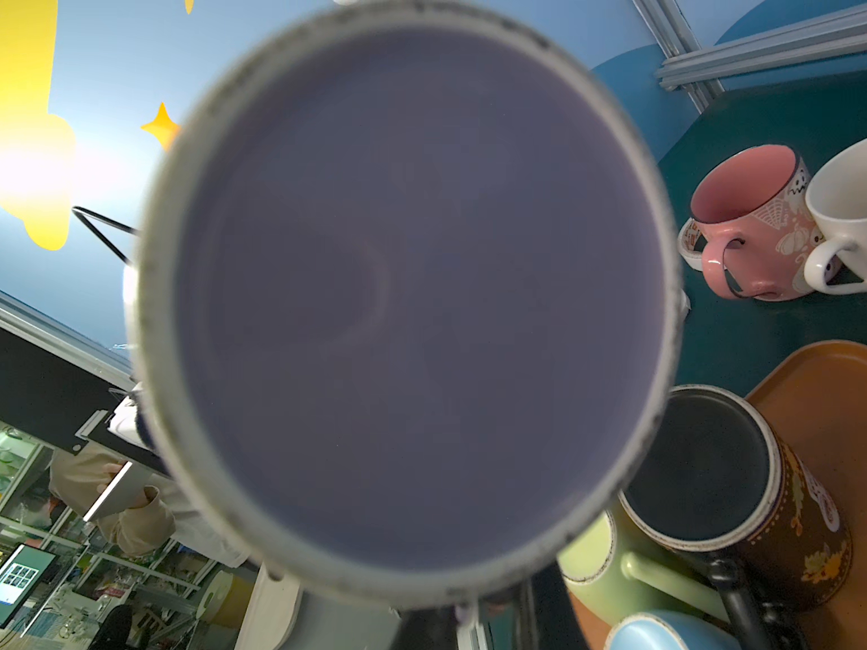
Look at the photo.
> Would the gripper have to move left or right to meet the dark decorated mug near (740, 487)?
The dark decorated mug near (740, 487)? right.
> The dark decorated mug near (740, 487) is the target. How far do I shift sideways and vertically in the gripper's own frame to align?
It's 15.9 cm to the right and 9.1 cm down in the gripper's frame.
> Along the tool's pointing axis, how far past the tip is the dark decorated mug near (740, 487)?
About 9.3 cm along the axis.
